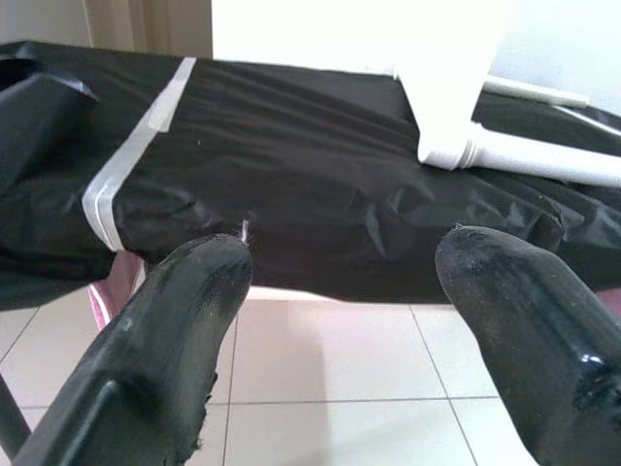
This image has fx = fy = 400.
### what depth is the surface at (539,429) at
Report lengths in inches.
The camera is 2.6 inches from the surface at (539,429).

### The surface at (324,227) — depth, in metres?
About 0.299 metres.

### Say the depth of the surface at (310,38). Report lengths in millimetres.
Maybe 837 millimetres.

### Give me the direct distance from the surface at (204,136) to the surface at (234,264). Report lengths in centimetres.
Around 34.2 centimetres, point to point.

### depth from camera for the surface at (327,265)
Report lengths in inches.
Approximately 11.8 inches.

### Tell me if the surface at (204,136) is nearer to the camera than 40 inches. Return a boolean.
true

